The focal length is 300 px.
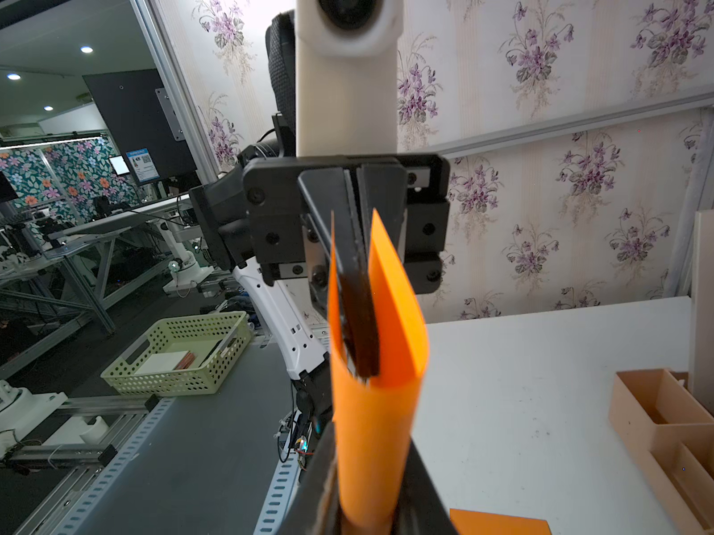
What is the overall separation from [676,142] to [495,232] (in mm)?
363

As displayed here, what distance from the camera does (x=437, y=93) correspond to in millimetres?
600

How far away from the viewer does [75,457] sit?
614mm

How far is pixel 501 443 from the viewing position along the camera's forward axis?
1.563ft

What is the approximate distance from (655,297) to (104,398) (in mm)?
1380

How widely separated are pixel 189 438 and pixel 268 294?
14.95 inches

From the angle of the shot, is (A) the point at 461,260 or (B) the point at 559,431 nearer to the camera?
(B) the point at 559,431

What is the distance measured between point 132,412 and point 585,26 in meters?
1.203

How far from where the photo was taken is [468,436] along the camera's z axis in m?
0.498

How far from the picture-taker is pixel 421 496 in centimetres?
6.5

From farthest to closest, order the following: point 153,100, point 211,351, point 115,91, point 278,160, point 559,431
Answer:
point 211,351 → point 153,100 → point 115,91 → point 559,431 → point 278,160

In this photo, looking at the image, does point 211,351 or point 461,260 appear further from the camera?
point 211,351

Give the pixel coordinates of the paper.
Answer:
(374, 417)

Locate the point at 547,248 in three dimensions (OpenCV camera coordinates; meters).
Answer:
(0.450, -0.041, 0.707)

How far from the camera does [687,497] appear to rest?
1.156ft

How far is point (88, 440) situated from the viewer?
66.3 cm

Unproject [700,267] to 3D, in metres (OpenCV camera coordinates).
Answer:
(0.411, 0.000, 0.355)

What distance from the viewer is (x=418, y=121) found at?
62.5 centimetres
